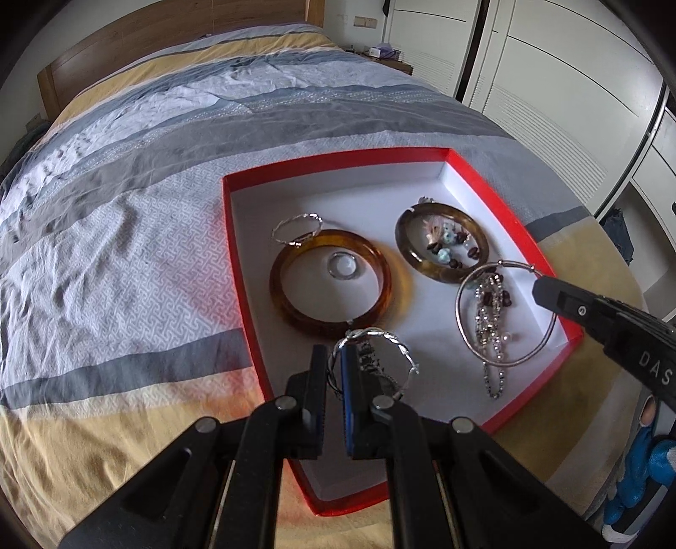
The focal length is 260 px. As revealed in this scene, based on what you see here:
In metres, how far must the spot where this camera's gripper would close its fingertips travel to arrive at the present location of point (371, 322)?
0.029

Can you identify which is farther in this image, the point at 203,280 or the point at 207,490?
the point at 203,280

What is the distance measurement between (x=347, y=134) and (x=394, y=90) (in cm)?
31.7

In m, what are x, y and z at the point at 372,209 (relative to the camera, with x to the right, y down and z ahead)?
(0.031, -0.060, 0.200)

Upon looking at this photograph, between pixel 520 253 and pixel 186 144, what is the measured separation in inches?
14.86

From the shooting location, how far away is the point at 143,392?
11.5cm

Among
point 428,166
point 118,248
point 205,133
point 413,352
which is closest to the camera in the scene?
point 413,352

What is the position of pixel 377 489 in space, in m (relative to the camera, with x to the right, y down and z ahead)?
(0.018, 0.087, 0.084)

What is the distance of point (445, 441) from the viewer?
6.2 cm

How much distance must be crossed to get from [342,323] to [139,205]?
22.5 cm

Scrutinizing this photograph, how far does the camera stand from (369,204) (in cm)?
20.2

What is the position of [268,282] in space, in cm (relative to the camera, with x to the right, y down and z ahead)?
(-4.1, -0.1, 15.8)

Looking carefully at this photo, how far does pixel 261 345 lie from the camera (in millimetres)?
138

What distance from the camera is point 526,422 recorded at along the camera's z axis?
0.387ft

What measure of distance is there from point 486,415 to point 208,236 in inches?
8.92

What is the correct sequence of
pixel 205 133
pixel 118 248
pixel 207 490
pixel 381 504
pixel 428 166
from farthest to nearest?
1. pixel 205 133
2. pixel 428 166
3. pixel 118 248
4. pixel 381 504
5. pixel 207 490

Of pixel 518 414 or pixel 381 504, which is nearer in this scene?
pixel 381 504

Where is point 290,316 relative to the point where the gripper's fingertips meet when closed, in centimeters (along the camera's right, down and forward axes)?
(-2.4, -1.7, 1.2)

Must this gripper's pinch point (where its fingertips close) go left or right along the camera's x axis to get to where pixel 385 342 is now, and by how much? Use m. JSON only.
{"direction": "right", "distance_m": 0.030}

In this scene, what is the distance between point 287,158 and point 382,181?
0.308 feet

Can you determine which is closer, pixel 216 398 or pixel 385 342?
pixel 216 398

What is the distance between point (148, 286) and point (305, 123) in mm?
257

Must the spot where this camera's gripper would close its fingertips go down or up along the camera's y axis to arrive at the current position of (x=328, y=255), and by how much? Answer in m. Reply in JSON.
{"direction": "up", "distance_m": 0.054}

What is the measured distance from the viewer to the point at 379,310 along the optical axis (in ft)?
0.486

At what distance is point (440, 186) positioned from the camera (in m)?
0.226

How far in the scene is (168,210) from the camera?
0.190m

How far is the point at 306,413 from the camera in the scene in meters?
0.074
